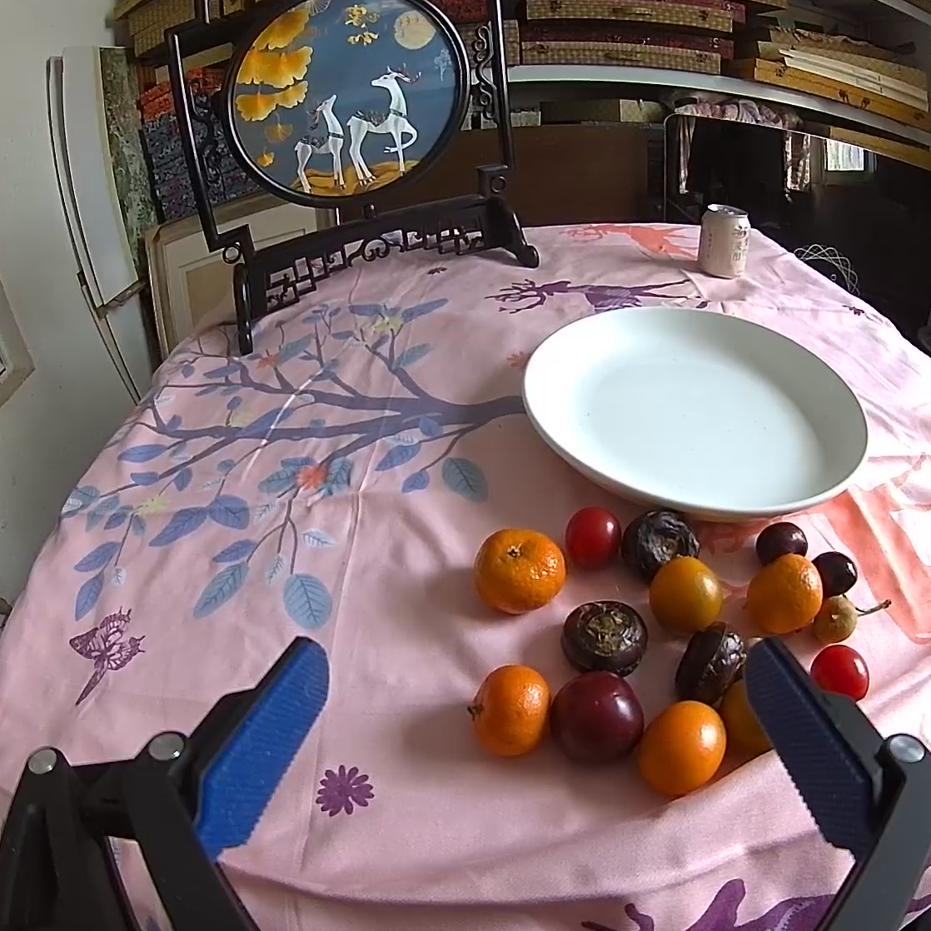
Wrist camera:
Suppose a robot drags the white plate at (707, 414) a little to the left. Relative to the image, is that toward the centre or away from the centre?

toward the centre

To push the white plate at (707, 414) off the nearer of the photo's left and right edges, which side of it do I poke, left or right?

left

